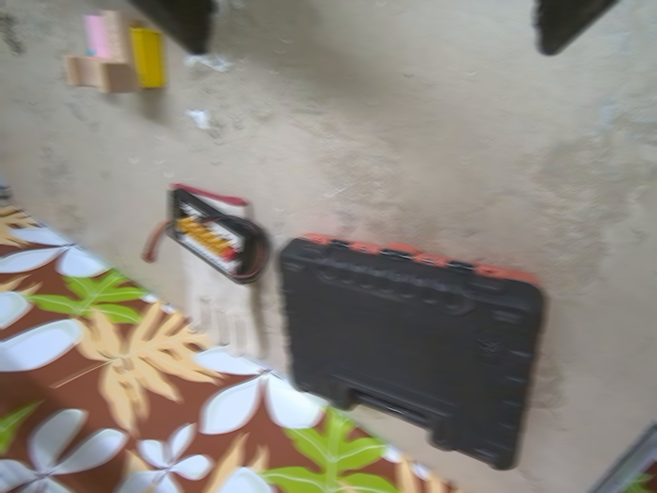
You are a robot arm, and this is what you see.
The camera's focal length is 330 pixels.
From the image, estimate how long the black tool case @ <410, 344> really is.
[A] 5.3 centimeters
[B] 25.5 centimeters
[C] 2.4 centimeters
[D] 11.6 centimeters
[B]
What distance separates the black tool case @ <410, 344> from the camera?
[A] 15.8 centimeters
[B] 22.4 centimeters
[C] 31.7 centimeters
[C]
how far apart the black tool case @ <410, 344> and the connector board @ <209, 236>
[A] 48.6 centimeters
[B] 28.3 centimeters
[B]
